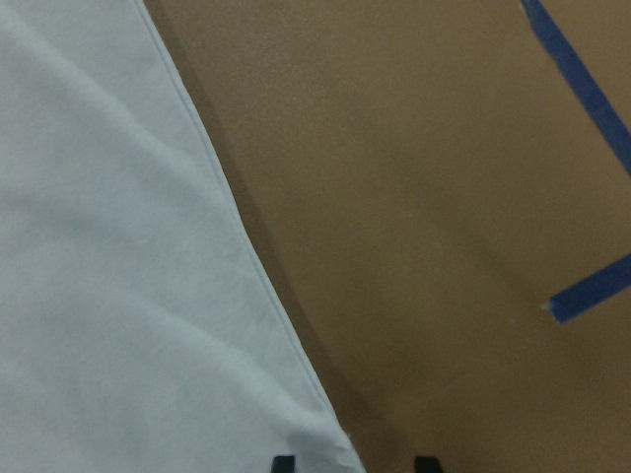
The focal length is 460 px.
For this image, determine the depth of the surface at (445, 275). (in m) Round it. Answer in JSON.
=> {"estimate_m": 0.17}
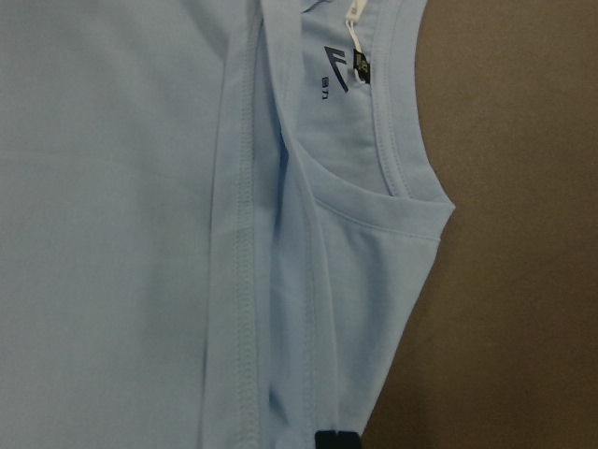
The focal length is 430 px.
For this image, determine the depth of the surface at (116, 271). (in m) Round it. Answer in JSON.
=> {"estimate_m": 0.21}
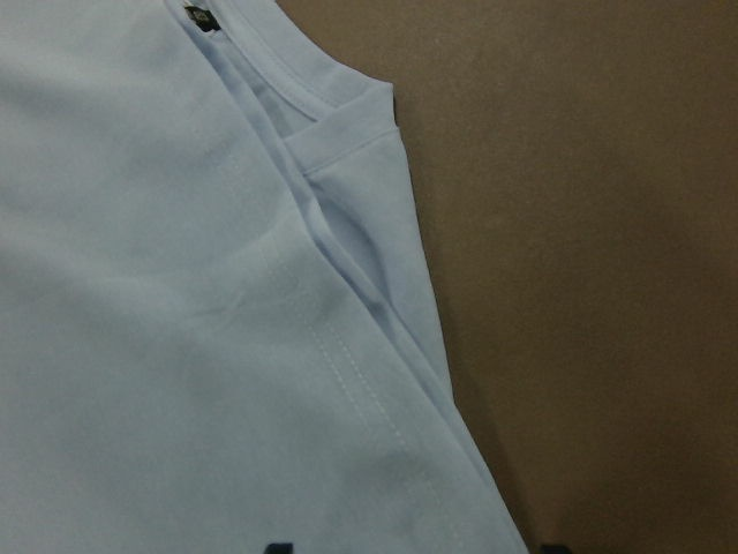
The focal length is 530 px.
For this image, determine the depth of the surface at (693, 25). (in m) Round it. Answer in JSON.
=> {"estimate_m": 0.18}
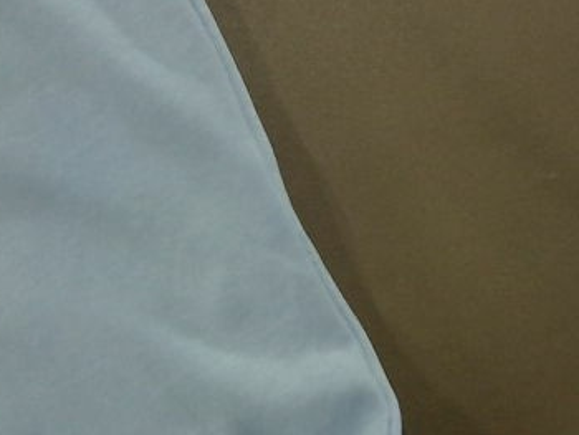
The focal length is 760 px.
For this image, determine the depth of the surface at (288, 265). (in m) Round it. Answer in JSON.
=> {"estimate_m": 0.19}
